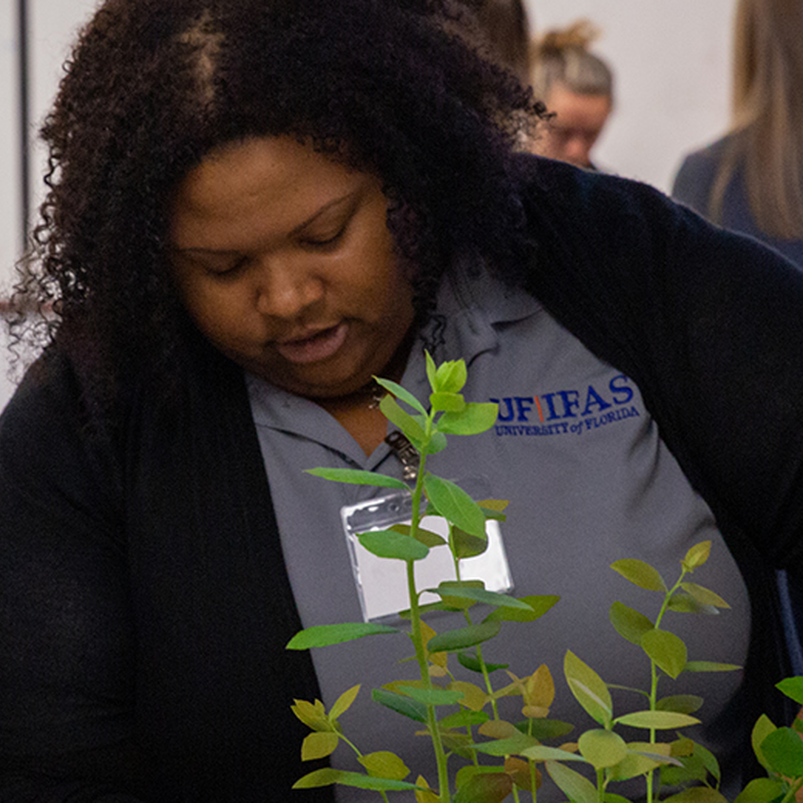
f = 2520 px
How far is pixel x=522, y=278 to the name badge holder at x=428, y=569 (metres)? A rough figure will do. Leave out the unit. 0.2
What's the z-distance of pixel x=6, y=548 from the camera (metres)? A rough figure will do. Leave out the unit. 1.4
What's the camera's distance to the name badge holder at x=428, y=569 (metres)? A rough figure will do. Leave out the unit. 1.4
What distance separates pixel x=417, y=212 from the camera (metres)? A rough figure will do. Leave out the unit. 1.4
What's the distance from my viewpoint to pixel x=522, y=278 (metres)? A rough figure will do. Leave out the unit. 1.5
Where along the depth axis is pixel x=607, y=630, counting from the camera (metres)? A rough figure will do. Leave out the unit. 1.4
